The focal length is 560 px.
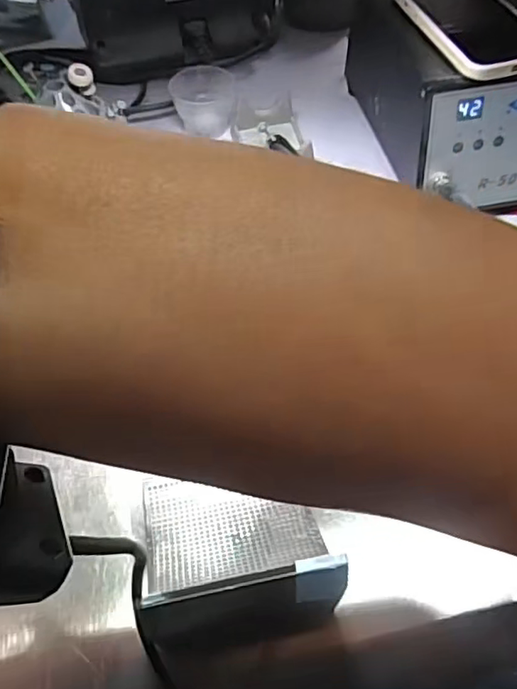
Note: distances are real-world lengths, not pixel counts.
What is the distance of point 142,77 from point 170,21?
0.066m

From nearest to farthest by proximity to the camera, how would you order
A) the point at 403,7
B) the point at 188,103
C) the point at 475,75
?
the point at 475,75 < the point at 403,7 < the point at 188,103

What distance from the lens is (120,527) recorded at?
1.139 ft

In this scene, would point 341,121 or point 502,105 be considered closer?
point 502,105

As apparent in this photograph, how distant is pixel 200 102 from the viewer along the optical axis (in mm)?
566

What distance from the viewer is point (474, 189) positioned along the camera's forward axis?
1.578 ft

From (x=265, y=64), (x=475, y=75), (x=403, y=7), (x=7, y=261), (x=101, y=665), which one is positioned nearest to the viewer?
(x=7, y=261)

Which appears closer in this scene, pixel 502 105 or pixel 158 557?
pixel 158 557

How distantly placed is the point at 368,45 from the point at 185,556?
1.622 feet

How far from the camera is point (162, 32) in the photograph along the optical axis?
625mm

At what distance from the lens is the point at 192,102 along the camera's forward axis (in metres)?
0.564

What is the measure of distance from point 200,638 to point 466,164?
40.3cm

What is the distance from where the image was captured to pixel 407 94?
18.69 inches

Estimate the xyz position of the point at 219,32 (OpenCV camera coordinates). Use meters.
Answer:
(-0.044, -0.354, 0.640)

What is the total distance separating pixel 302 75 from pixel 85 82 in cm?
27.1

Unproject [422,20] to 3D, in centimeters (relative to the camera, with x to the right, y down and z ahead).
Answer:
(13.4, -26.6, 46.8)

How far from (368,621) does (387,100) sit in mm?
428

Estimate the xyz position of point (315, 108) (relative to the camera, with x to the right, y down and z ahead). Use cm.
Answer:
(6.0, -25.0, 60.1)

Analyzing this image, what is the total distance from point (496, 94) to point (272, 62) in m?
0.308

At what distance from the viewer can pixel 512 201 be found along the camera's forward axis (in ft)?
1.644

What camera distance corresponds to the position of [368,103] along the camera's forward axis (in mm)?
559

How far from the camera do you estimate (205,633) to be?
32.3cm

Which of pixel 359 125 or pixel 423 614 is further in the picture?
pixel 359 125
